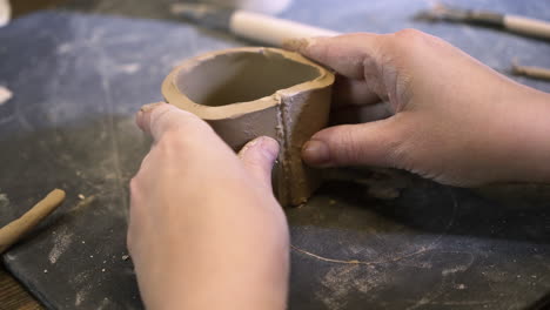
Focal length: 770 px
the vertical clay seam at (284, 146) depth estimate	43.7 cm.
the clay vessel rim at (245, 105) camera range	41.3 cm.
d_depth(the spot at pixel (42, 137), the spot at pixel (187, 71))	7.8 cm.
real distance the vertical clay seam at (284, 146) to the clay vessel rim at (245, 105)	3.9 cm.
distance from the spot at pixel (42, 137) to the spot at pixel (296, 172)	19.1 cm.
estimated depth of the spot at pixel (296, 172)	44.7 cm.
